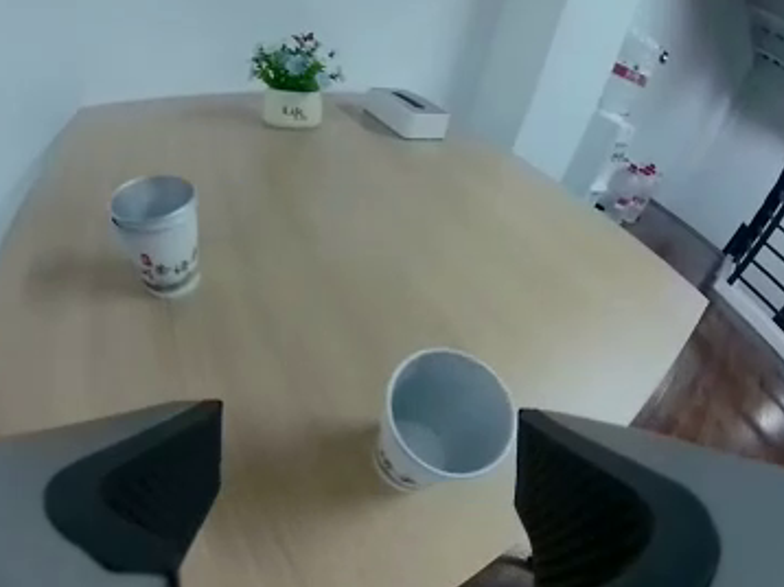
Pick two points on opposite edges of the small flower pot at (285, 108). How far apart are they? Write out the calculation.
True size ≈ 11.5 cm
Edge pixels: (263, 109), (320, 109)
Size in pixels = 320 − 263 = 57 px
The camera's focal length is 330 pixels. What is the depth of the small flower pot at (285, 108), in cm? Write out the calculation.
Distance from the camera = focal length × true size / size in pixels = 330 × 11.5 / 57 = 66.6 cm
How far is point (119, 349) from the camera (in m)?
0.241
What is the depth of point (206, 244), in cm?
35.6
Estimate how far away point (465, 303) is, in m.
0.355
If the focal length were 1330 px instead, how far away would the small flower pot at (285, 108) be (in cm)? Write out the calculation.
Distance from the camera = focal length × true size / size in pixels = 1330 × 11.5 / 57 = 268.3 cm
